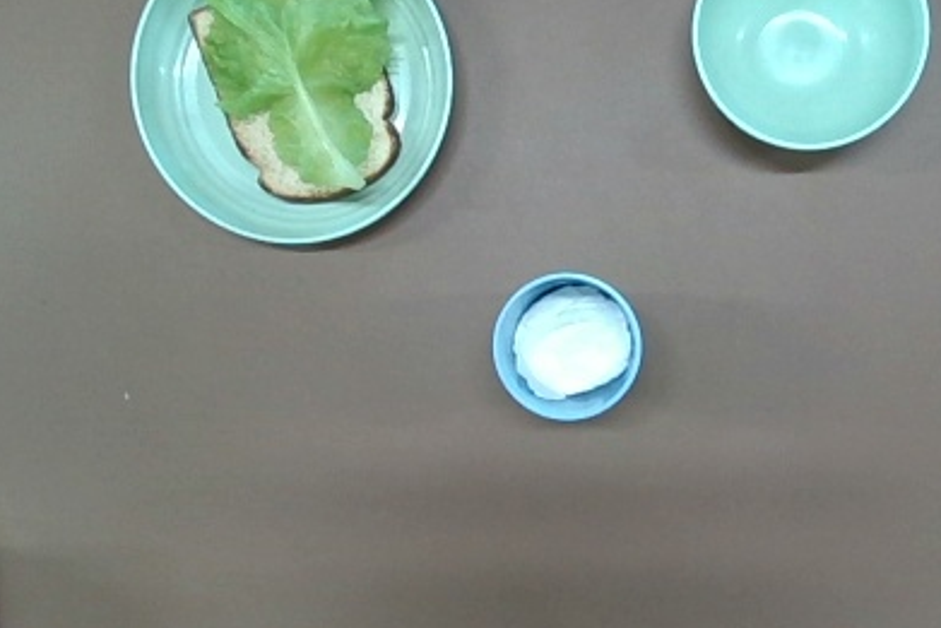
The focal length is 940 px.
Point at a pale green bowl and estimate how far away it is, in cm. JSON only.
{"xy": [812, 6], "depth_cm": 56.5}
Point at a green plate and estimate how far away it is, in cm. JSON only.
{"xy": [181, 126], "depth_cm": 58.1}
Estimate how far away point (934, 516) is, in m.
0.599
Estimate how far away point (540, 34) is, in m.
0.587
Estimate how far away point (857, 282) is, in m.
0.591
